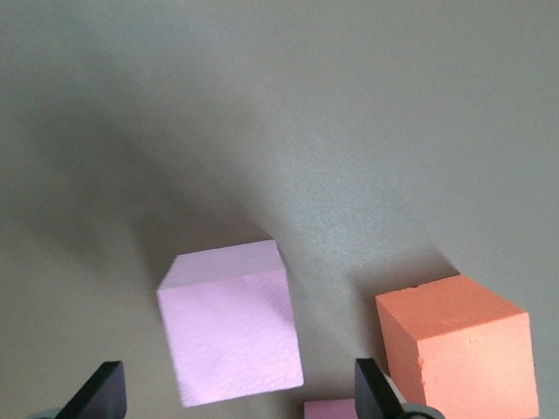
Q1. Is the pink block seen at (225, 302) positioned less than 1 cm from the arm's fingertips?
a) No b) Yes
A1. a

Q2. please estimate depth for the orange block seen at (457, 340)
a) 19.2 cm b) 37.9 cm
A2. a

Q3. Lateral offset, tool tip to the orange block seen at (457, 340)?
a) 10.5 cm left b) 10.5 cm right
A3. b

